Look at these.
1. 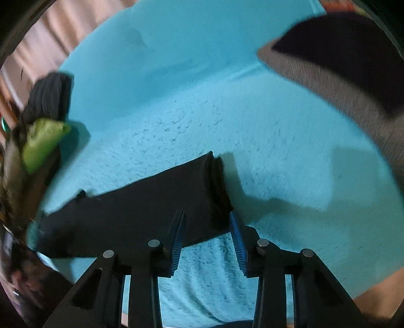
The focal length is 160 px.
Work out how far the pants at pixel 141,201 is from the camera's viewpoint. About 22.7cm
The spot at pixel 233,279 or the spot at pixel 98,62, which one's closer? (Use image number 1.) The spot at pixel 233,279
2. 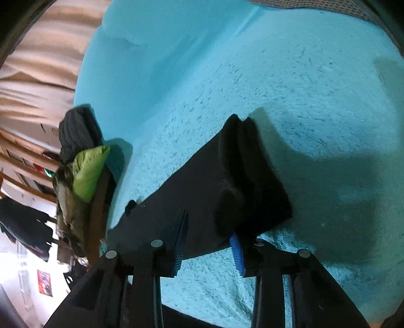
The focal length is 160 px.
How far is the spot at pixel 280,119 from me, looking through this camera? About 12.6cm
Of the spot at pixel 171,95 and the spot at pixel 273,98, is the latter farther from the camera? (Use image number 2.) Nope
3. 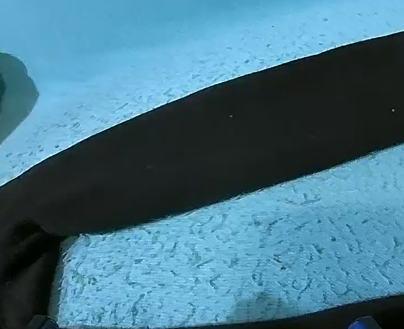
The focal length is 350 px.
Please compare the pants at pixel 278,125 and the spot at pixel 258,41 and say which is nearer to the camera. The pants at pixel 278,125
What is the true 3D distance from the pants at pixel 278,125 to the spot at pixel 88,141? About 15.0cm
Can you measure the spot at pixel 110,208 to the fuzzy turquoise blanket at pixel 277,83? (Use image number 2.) About 94.2cm
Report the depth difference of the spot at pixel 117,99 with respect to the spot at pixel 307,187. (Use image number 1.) About 33.5cm
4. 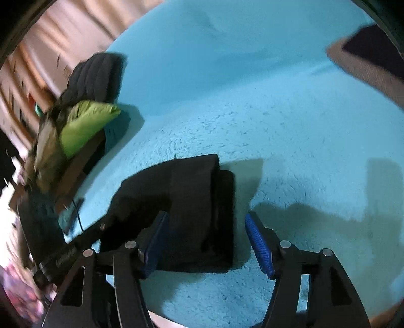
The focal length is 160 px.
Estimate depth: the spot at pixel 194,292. About 12.9cm
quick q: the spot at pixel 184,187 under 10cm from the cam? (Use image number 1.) Nope
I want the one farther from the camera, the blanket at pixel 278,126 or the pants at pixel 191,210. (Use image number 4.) The blanket
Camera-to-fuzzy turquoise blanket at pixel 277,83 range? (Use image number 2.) About 13.8cm
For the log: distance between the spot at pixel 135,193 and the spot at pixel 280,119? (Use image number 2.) About 38.6cm
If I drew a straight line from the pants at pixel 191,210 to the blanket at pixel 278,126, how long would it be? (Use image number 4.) About 19.9cm
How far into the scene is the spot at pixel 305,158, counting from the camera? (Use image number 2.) About 9.9cm
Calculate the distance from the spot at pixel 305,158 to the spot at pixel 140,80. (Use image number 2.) About 58.0cm
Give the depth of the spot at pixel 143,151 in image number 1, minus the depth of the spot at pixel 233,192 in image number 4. 13.4cm
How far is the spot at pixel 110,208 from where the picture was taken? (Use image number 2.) About 76.5cm
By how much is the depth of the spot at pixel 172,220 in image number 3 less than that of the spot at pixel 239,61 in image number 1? 21.2cm
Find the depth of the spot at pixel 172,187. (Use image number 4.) About 17.5cm
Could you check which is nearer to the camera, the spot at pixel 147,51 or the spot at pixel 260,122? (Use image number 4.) The spot at pixel 260,122
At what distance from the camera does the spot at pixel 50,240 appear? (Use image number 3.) About 21.2cm
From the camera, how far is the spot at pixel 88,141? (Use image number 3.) About 26.9cm
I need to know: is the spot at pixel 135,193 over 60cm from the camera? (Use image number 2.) Nope
